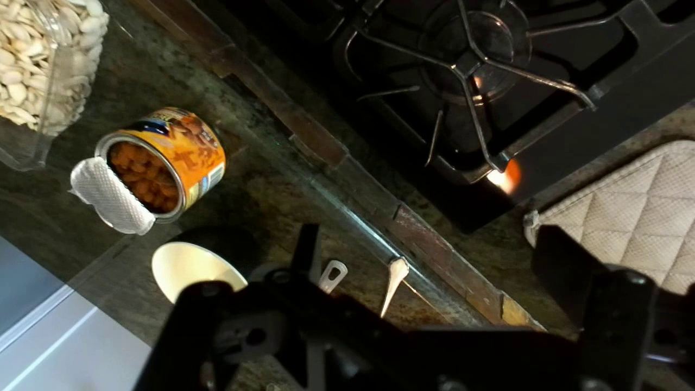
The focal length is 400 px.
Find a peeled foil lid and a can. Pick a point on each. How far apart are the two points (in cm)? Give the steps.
Peeled foil lid: pixel (100, 189), depth ≈ 34.1 cm
Can: pixel (175, 134), depth ≈ 32.4 cm
Difference across the image ≈ 8.4 cm
Depth difference = 34.1 - 32.4 = 1.7 cm
Distance = √(difference across the image² + depth difference²) = √(8.4² + 1.7²) = 8.6 cm
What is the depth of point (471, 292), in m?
0.522
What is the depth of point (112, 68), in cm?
35.6
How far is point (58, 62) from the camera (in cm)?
32.6
